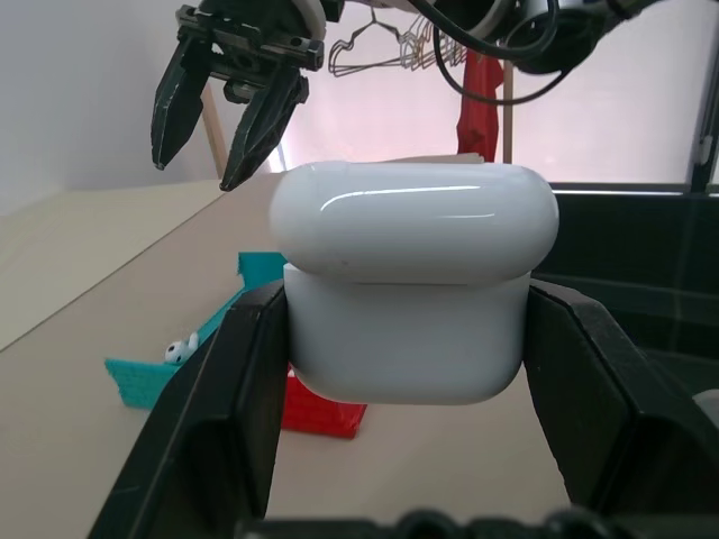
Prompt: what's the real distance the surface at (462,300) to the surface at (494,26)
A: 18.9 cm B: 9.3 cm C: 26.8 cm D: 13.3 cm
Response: C: 26.8 cm

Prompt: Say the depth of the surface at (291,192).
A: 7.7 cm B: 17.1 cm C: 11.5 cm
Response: A: 7.7 cm

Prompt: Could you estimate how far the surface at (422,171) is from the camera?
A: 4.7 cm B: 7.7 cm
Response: B: 7.7 cm

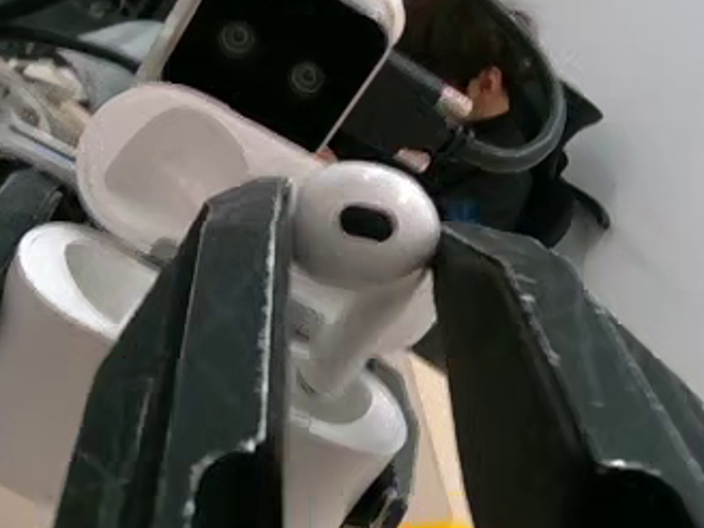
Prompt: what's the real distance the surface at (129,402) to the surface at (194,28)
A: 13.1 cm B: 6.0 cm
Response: A: 13.1 cm

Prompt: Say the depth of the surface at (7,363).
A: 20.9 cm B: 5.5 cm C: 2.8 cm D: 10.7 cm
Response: D: 10.7 cm

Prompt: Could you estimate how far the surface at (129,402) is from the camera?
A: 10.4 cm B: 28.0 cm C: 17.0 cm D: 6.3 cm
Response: D: 6.3 cm

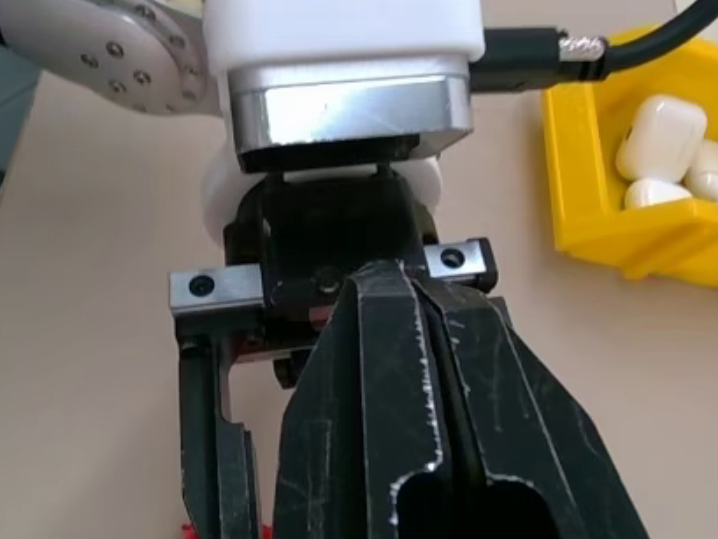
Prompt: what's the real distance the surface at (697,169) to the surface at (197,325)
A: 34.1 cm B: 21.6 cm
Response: A: 34.1 cm

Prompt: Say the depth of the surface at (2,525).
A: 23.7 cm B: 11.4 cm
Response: A: 23.7 cm

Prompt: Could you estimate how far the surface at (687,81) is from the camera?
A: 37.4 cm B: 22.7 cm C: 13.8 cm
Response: A: 37.4 cm

